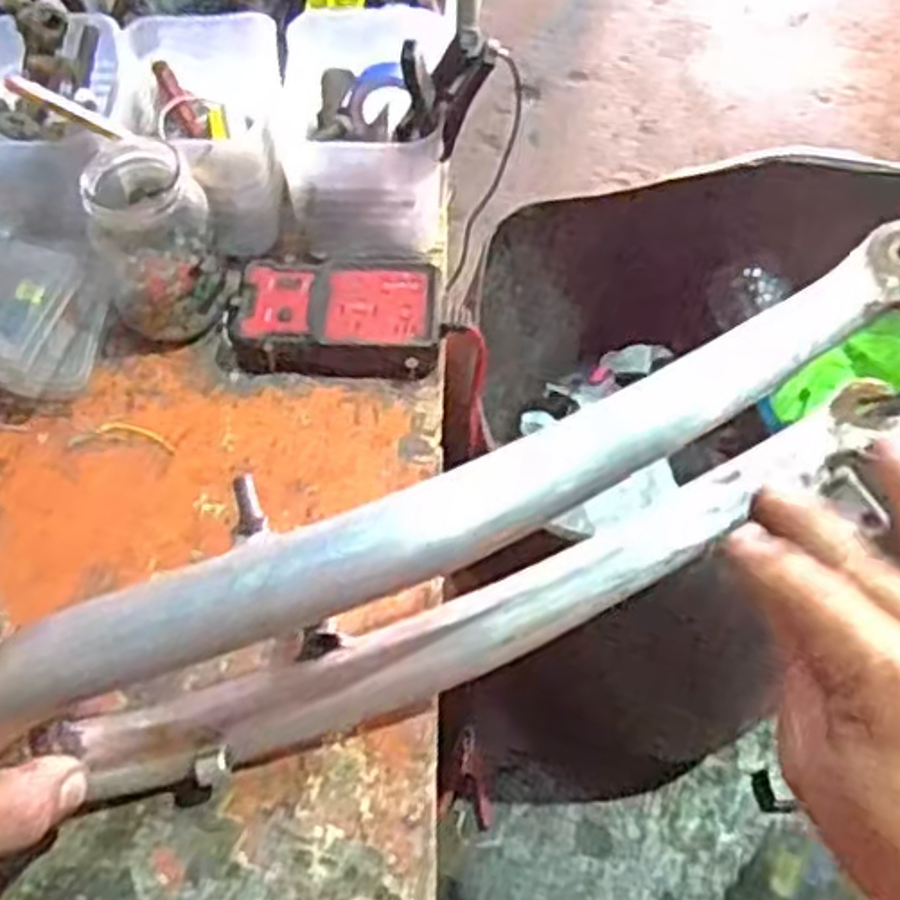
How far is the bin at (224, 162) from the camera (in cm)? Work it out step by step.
Edges: (221, 14), (231, 258)
Real size ~ 13.9 cm
Apparent size = sqrt((231 - 221)**2 + (258 - 14)**2) = 244 px
Focal length ~ 1040 px
Distance = focal length * real size / apparent size = 1040 * 13.9 / 244 = 59.2 cm
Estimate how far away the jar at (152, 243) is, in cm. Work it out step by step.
Edges: (128, 141), (179, 347)
Real size ~ 11.1 cm
Apparent size = sqrt((179 - 128)**2 + (347 - 141)**2) = 212 px
Distance = focal length * real size / apparent size = 1040 * 11.1 / 212 = 54.5 cm
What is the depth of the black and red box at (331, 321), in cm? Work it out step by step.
Edges: (226, 321), (439, 327)
Real size ~ 11.3 cm
Apparent size = sqrt((439 - 226)**2 + (327 - 321)**2) = 213 px
Distance = focal length * real size / apparent size = 1040 * 11.3 / 213 = 55.2 cm
